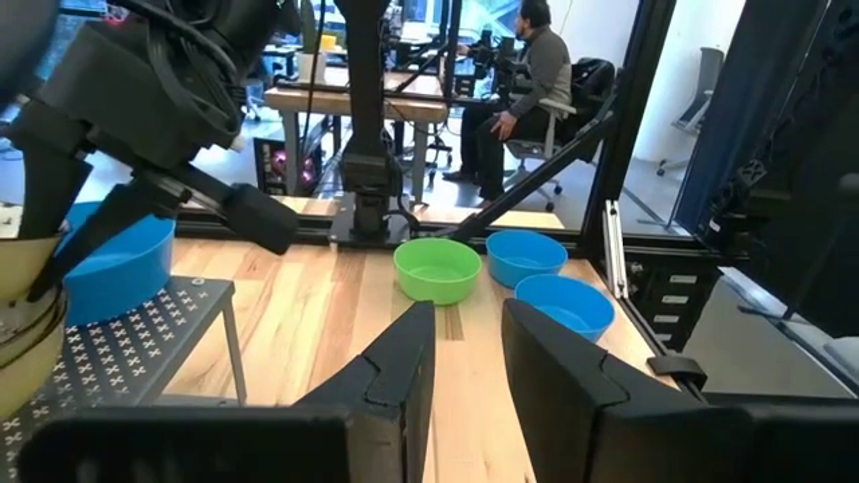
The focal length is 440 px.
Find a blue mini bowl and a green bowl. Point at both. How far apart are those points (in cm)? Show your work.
Blue mini bowl: pixel (559, 295), depth: about 56.9 cm
Green bowl: pixel (436, 262), depth: about 63.5 cm
Difference in the image plane: about 16.5 cm
Depth difference = 63.5 - 56.9 = 6.6 cm
Total distance = sqrt(difference in the image plane^2 + depth difference^2) = sqrt(16.5^2 + 6.6^2) = 17.8 cm
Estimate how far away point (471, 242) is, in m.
0.70
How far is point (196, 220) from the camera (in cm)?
70.9
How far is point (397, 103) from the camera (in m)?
1.80
